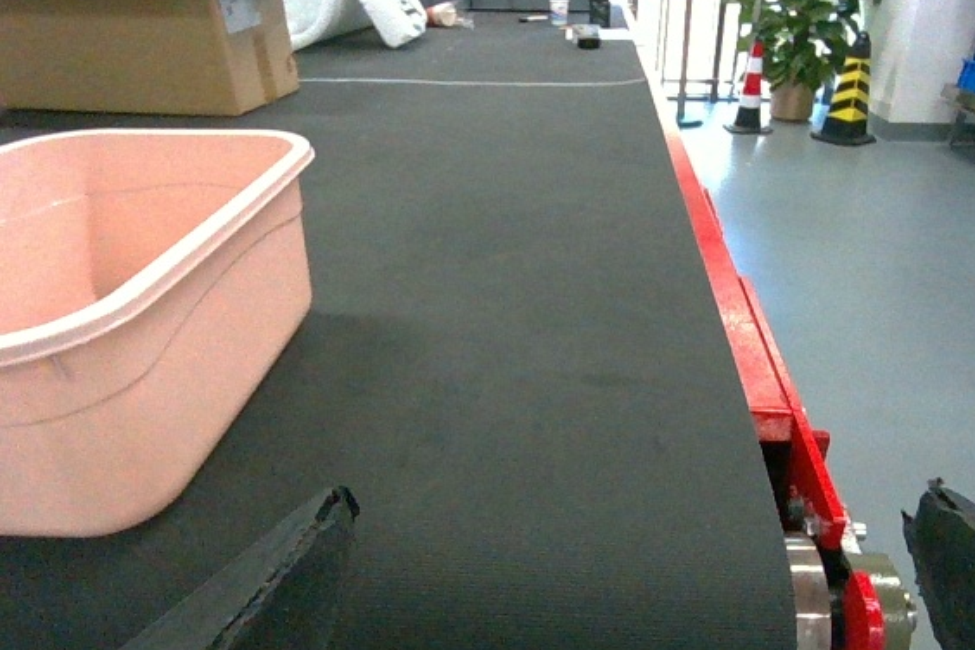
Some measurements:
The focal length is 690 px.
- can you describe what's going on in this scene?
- a long dark belt with a red frame along its right side stretches away from the camera. a pink plastic tub and a cardboard box sit on the left, with some smaller items at the far end. off to the right there's a smooth grey floor with two striped cones and a potted plant.
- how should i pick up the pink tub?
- grip it by the rim and lift it straight up so it doesn't tip.
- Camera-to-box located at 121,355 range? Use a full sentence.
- The z-distance from the camera to the box located at 121,355 is 331 mm.
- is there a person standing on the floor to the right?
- no, nobody's there
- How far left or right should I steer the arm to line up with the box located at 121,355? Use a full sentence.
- The side offset from the fingertips to the box located at 121,355 works out to 226 mm to the left.
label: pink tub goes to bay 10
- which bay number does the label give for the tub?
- bay 10
